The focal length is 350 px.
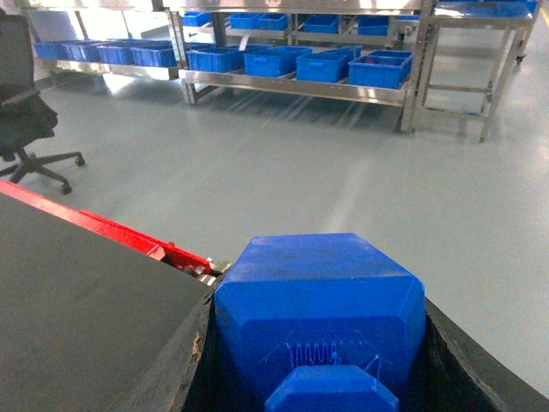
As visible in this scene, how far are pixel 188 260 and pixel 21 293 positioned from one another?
256 mm

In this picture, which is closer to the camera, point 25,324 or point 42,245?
point 25,324

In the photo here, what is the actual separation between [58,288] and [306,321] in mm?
603

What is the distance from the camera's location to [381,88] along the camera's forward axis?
2.384m

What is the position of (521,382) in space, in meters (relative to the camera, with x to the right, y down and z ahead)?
(0.044, 0.031, 0.063)

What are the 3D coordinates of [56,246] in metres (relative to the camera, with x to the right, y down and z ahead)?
(-0.410, 0.058, 0.624)

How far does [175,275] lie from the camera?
55.6 centimetres

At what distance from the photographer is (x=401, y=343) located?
68 mm

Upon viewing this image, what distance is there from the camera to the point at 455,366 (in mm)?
64

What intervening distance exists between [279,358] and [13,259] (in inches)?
28.11

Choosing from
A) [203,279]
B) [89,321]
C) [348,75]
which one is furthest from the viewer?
[348,75]

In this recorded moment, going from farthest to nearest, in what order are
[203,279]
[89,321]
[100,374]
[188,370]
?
1. [203,279]
2. [89,321]
3. [100,374]
4. [188,370]

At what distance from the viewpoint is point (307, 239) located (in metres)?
0.113

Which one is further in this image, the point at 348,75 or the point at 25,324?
the point at 348,75

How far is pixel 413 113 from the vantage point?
254.9 cm

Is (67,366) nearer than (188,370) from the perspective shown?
No

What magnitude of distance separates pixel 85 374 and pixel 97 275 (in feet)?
0.568

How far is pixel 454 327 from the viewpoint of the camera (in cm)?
7.7

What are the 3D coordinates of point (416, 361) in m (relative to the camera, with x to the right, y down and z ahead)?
(0.028, 0.031, 0.072)

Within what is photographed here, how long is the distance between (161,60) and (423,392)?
3397 millimetres

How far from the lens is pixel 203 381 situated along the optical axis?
6.4 cm

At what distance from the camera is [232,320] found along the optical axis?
7.0 centimetres
